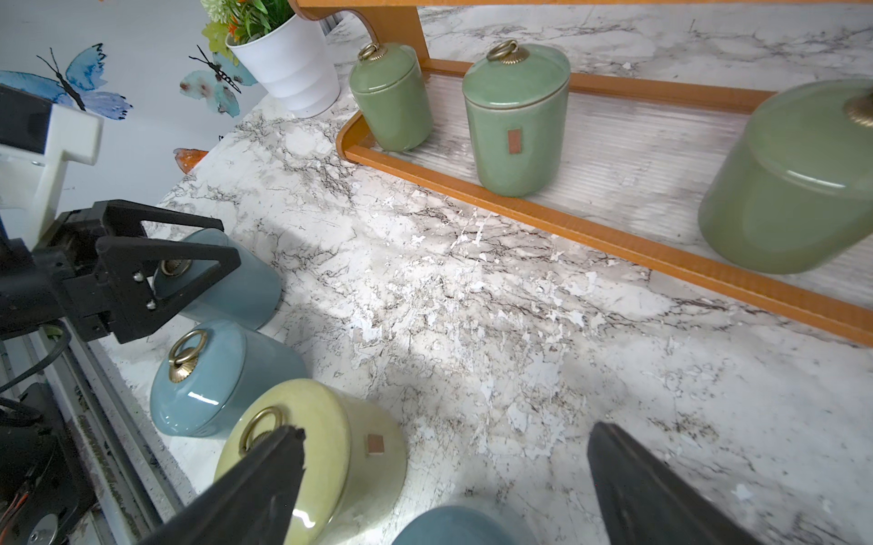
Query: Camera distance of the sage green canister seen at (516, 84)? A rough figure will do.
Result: 21cm
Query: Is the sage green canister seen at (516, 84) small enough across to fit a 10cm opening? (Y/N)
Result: Y
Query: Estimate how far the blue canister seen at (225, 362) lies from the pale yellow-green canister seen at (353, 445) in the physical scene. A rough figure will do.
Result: 11cm
